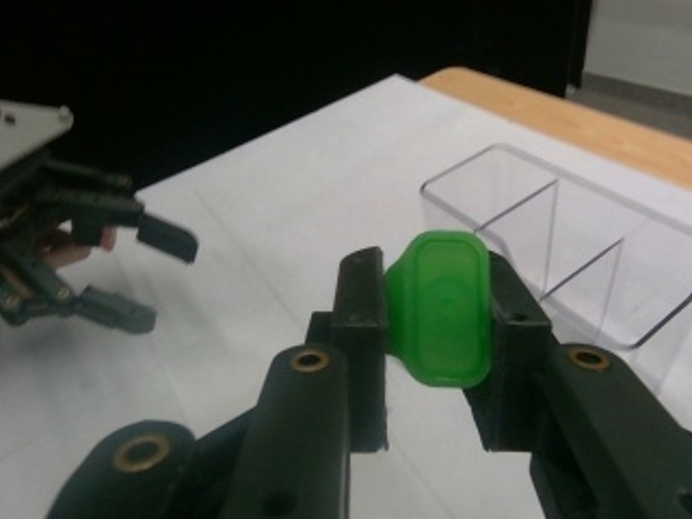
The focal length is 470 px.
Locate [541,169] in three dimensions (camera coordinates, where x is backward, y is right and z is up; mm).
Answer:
(-252, 108, 50)

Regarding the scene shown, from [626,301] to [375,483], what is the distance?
0.571 ft

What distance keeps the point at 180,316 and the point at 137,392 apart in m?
0.067

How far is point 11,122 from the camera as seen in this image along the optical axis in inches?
10.31

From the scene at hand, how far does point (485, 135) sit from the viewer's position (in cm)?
47.9

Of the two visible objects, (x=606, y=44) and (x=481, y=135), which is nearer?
(x=481, y=135)

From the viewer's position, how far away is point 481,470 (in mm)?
236

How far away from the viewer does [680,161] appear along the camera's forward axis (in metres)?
0.400

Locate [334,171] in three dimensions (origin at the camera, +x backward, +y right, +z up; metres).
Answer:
(-0.485, -0.011, 0.090)

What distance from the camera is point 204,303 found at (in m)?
0.380

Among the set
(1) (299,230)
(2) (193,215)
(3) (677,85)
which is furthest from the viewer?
(3) (677,85)

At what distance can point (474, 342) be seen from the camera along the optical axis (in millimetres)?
83

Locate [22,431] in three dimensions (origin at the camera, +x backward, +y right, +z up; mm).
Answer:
(-322, -213, -114)

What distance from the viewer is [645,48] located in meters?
1.661

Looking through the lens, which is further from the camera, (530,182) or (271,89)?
(271,89)

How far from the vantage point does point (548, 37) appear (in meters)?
1.200

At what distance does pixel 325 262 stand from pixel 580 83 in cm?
191.9

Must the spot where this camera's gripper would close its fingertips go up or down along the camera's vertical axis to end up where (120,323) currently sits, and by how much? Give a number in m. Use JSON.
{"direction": "down", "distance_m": 0.028}

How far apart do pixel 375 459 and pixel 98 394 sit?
202 millimetres

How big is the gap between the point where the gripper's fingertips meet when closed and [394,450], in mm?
173

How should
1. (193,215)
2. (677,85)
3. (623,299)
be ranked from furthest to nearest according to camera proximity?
1. (677,85)
2. (193,215)
3. (623,299)

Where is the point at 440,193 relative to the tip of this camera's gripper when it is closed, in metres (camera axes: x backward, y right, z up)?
(-0.151, 0.037, 0.046)

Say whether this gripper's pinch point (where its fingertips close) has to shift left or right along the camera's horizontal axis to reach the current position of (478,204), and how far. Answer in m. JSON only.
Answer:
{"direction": "right", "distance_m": 0.063}

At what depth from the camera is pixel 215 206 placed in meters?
0.479

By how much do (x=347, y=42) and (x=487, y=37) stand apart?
439mm

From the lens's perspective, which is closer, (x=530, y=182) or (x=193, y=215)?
(x=530, y=182)

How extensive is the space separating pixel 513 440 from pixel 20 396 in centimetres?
37.6
